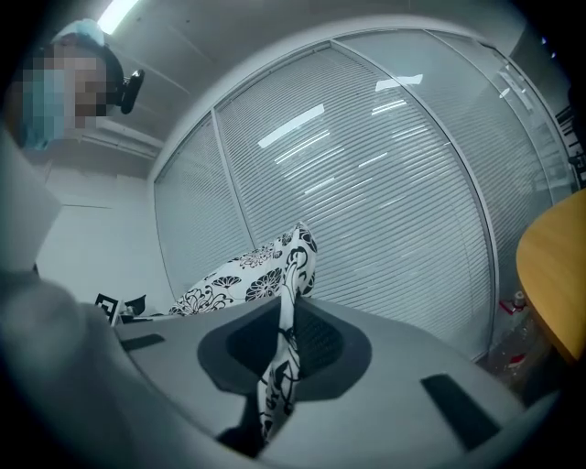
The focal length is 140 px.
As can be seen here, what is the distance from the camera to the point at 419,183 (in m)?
0.25

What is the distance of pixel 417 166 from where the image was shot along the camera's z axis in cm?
24.4
